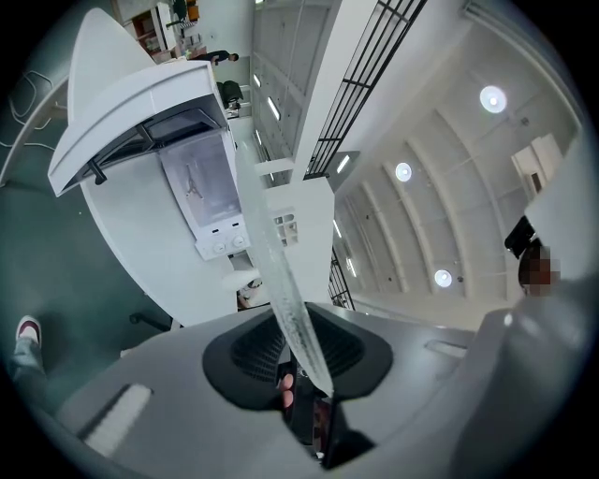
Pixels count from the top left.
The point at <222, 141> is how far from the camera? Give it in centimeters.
Roughly 34 cm
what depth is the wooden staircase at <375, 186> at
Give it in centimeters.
Wooden staircase not visible
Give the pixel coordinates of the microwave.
<202, 187>
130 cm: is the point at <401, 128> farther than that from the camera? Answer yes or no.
Yes
